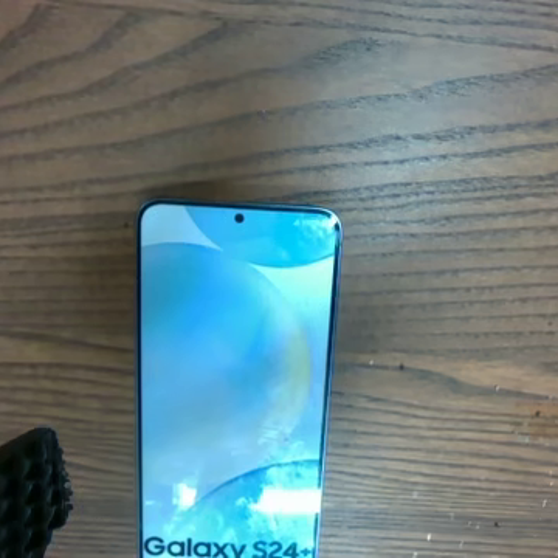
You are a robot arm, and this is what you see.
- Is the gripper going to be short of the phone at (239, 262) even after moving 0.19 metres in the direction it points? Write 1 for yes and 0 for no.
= 0
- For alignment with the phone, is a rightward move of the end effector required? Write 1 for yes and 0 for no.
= 0
